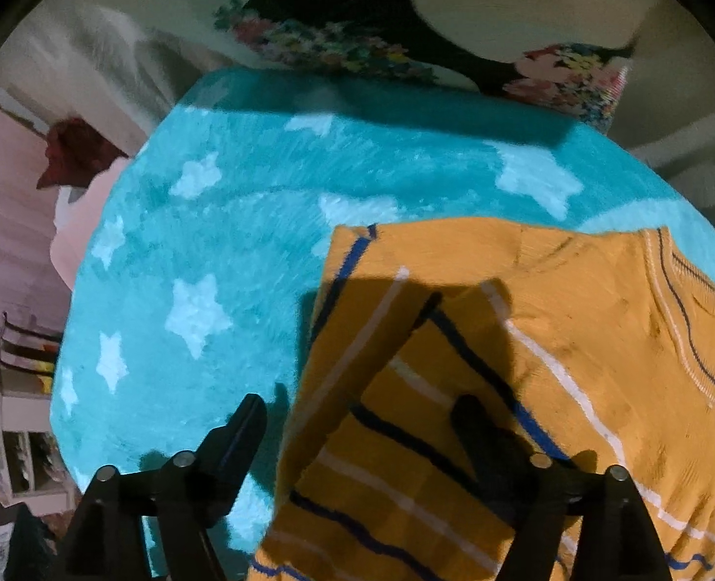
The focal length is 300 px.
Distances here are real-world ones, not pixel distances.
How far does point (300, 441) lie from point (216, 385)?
75 mm

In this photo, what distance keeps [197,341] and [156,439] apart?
0.259 ft

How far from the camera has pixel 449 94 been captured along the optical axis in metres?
0.153

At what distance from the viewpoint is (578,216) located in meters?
0.127

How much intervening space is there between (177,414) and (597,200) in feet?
0.917

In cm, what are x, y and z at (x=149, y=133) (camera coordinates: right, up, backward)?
(-24.1, 19.1, -25.3)

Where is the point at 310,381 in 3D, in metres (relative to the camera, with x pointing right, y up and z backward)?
(-0.017, -0.033, -0.106)

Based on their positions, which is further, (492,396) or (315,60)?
(315,60)

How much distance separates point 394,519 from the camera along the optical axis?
8.3 cm

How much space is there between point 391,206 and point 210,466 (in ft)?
0.446

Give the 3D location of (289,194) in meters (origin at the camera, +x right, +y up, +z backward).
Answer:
(-0.039, 0.056, -0.165)

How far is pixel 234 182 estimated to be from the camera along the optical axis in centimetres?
18.1

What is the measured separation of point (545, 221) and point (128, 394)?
29.0 cm

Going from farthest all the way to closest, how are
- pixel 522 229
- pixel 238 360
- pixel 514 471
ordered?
pixel 238 360 → pixel 522 229 → pixel 514 471

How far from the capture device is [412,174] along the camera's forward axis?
0.497ft

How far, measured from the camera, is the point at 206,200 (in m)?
0.183

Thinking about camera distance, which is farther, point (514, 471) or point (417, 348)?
point (417, 348)

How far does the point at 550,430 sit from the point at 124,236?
310 millimetres

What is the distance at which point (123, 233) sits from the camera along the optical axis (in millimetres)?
200

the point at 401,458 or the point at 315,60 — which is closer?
the point at 401,458

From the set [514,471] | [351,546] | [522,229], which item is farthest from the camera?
[522,229]

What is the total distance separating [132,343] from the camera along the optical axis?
0.172 m

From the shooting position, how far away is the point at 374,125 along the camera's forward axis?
164mm
